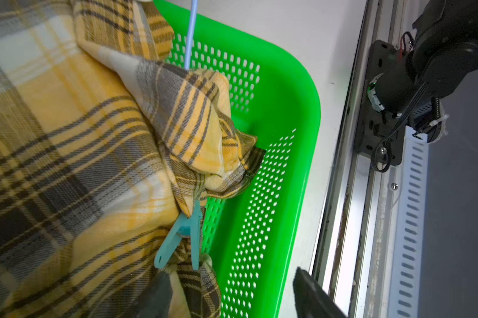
The TCP must translate sideways to align with the teal clothespin seen at x=186, y=228, by 3.5 centimetres to the left.
Looking down the gripper's axis, the fingertips are behind the teal clothespin seen at x=186, y=228 by 4.8 centimetres.
Along the gripper's pointing direction, the green basket seen at x=272, y=90 lies ahead of the fingertips by 16.2 centimetres.
The lateral shift required before the jaws line up with the green basket seen at x=272, y=90 is 4.2 centimetres to the right.
